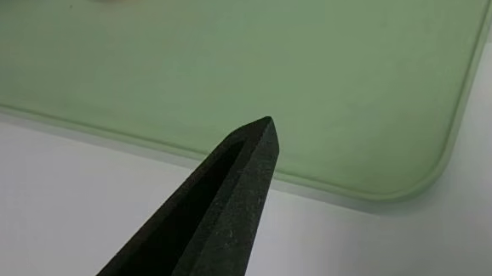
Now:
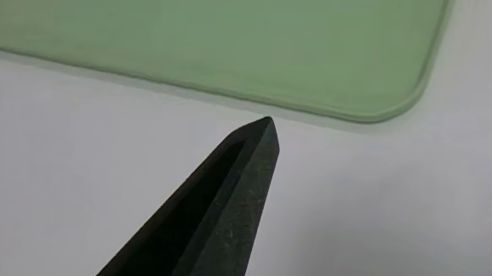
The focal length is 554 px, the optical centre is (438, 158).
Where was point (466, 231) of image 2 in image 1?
out of view
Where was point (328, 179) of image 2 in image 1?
[347, 269]
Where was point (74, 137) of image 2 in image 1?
[90, 216]
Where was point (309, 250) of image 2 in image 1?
out of view
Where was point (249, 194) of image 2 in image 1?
on the gripper
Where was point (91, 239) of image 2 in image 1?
out of view
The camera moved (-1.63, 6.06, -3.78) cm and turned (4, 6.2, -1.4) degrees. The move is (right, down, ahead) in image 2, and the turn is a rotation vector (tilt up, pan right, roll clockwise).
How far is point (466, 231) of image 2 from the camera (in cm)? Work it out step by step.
In image 1: out of view, so can't triangulate
Depth by eye ≈ 28.1 cm
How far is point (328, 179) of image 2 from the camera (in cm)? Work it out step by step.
In image 1: (347, 269)
Lens distortion: small
Without the rotation = (347, 269) rotated by (-4, -6.2, 1.4) degrees = (279, 310)
Parallax in y = 310 - 179 = 131 px
Pixels from centre = 310 - 158 = 152 px
Depth = (focal length × move down - pixels from centre × move ahead) / parallax = (554 × 6.06 - 152 × (-3.78)) / 131 = (3357.24 - (-574.56)) / 131 = 3931.8 / 131 = 30.0 cm
